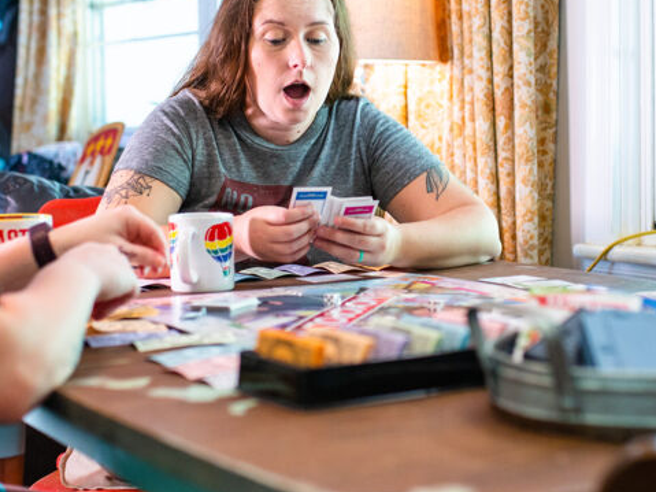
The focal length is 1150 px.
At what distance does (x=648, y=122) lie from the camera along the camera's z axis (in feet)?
9.33

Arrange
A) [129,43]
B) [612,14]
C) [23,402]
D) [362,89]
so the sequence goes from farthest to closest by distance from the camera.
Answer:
1. [129,43]
2. [362,89]
3. [612,14]
4. [23,402]

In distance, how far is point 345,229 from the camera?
70.0 inches

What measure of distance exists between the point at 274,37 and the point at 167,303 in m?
0.80

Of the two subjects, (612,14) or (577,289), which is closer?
(577,289)

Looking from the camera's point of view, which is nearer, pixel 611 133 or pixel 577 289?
pixel 577 289

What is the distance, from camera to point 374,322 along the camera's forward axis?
109cm

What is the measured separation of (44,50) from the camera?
5.75m

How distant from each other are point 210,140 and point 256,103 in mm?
125

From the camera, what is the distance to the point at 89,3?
18.8 feet

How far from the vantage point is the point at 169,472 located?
853 millimetres

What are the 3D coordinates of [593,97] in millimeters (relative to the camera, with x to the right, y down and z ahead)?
(667, -371, 2862)

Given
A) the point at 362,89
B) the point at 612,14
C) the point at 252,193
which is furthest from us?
the point at 362,89

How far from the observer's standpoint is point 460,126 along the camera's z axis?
3.13 m

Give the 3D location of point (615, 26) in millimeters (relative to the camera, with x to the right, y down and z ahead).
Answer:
(715, -544, 2825)

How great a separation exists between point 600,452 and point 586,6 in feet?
7.32

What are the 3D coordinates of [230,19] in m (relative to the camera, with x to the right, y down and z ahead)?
(-0.18, -0.43, 2.16)

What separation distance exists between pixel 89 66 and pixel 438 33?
3006 millimetres

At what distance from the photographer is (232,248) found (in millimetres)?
1585

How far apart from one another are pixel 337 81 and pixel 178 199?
0.47 metres

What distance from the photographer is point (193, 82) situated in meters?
2.21

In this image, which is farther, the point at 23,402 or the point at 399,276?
the point at 399,276

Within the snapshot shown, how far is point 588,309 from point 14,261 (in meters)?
0.66
